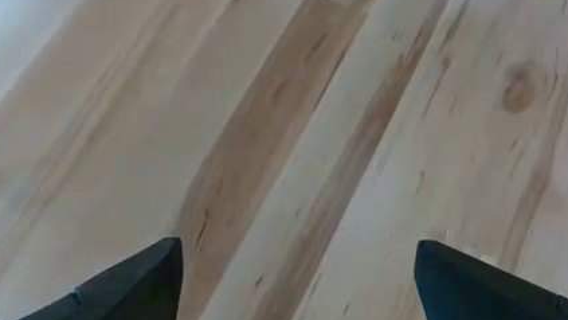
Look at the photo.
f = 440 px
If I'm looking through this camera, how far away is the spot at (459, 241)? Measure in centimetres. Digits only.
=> 24.9
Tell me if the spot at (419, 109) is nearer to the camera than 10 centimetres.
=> No.
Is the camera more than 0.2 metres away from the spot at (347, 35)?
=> Yes.
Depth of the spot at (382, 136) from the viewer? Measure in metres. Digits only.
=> 0.271
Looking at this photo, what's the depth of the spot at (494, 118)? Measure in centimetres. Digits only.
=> 27.7
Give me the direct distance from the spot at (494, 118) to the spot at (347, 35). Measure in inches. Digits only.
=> 4.2
